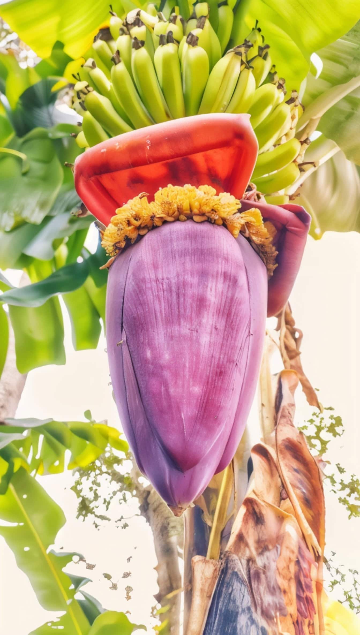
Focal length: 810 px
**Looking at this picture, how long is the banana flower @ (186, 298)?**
around 0.378 meters

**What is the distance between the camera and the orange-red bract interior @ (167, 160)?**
around 0.842 meters

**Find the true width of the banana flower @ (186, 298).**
around 0.178 meters

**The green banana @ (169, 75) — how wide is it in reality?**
around 0.026 meters

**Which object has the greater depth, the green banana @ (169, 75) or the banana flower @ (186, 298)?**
the green banana

